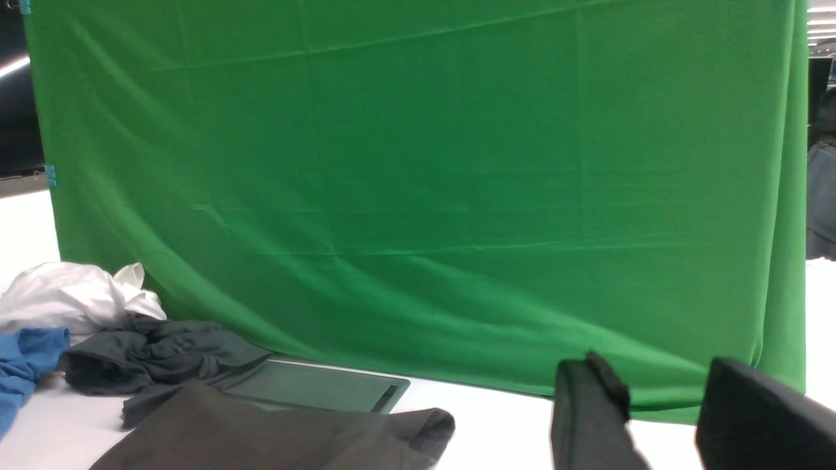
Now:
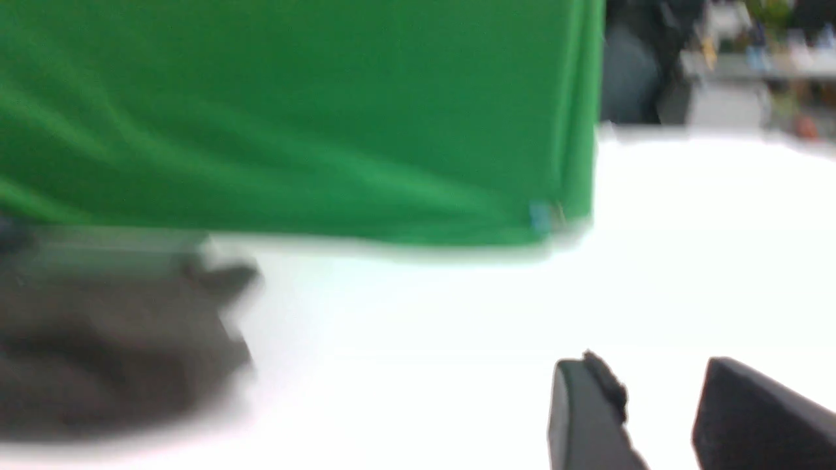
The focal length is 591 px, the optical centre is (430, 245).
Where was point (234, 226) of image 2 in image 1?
[429, 369]
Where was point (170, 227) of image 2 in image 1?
[375, 364]
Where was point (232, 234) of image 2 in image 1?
[427, 376]
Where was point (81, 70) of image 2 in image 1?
[320, 229]
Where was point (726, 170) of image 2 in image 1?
out of view
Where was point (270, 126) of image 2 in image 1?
[470, 284]
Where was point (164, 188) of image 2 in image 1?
[374, 329]
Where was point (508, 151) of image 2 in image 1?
[708, 323]
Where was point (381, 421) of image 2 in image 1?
out of view
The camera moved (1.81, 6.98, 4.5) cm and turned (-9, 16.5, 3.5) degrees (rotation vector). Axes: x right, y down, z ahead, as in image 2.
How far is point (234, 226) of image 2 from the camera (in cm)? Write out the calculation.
Match in image 1: (429, 369)
Lens distortion: small
Without the rotation = (429, 369) rotated by (9, -16.5, -3.5) degrees = (261, 282)
Parallax in y = 282 - 226 = 56 px
Pixels from centre = 282 - 245 = 37 px
Depth = (focal length * move down - pixels from centre * move ahead) / parallax = (591 * 6.98 - 37 * 4.5) / 56 = (4125.18 - 166.5) / 56 = 3958.68 / 56 = 70.7 cm
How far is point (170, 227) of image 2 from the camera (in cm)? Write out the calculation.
Match in image 1: (375, 364)
Lens distortion: small
Without the rotation = (375, 364) rotated by (9, -16.5, -3.5) degrees = (201, 283)
Parallax in y = 283 - 227 = 56 px
Pixels from centre = 283 - 245 = 38 px
Depth = (focal length * move down - pixels from centre * move ahead) / parallax = (591 * 6.98 - 38 * 4.5) / 56 = (4125.18 - 171) / 56 = 3954.18 / 56 = 70.6 cm
